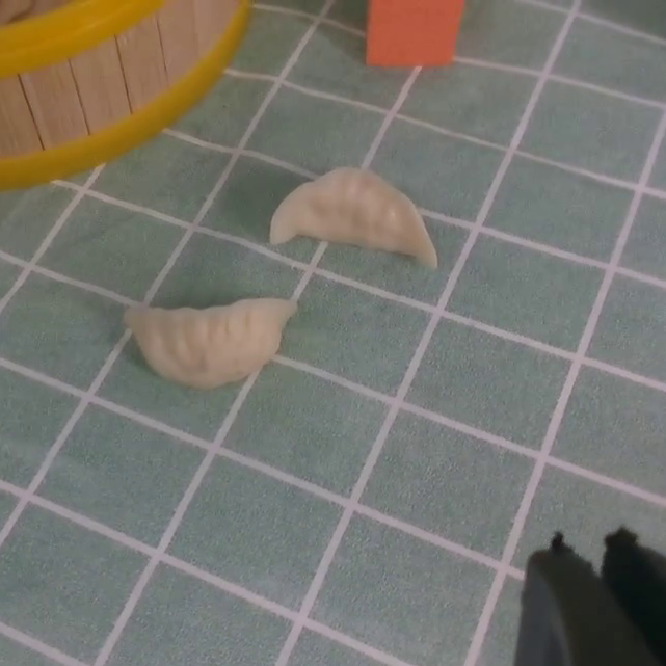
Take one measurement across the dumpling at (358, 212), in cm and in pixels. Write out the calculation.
Real span ≈ 5.0 cm
Opposite edges: (282, 201), (423, 222)
Span in pixels = √((423 - 282)² + (222 - 201)²) = 143 px
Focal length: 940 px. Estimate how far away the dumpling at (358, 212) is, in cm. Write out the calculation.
Depth = focal length · real span / span in pixels = 940 · 5.0 / 143 = 32.9 cm
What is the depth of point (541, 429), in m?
0.304
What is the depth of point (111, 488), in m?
0.305
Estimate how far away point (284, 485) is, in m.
0.302
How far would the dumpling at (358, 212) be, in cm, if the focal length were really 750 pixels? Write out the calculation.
Depth = focal length · real span / span in pixels = 750 · 5.0 / 143 = 26.2 cm
